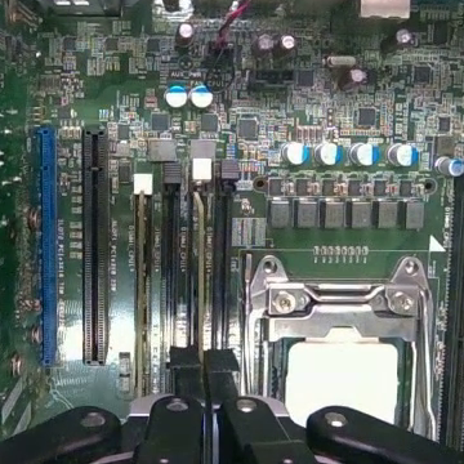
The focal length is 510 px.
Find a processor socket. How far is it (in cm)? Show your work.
Location: (346, 353)
Edge pixels: (287, 377), (398, 374)
Span in pixels = sqrt((398 - 287)**2 + (377 - 374)**2) = 111 px
Actual span ~ 4.3 cm
Distance from the camera = focal length * actual span / span in pixels = 510 * 4.3 / 111 = 19.8 cm
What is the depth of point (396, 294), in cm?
19.7
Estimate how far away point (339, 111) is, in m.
0.196
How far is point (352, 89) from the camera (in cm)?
19.6
